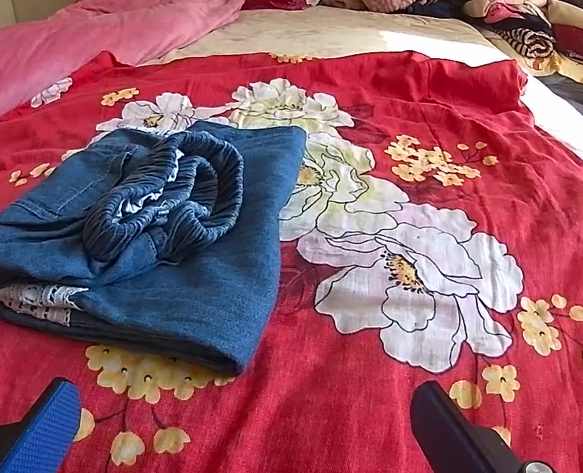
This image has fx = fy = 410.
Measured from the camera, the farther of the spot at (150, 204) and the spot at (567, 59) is the spot at (567, 59).
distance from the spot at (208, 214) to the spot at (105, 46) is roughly 67.0 cm
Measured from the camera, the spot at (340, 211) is 29.3 cm away.
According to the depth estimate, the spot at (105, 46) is 70.8 cm from the camera.
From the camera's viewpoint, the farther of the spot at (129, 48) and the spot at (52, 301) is the spot at (129, 48).
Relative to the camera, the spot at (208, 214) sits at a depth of 25.3 cm.
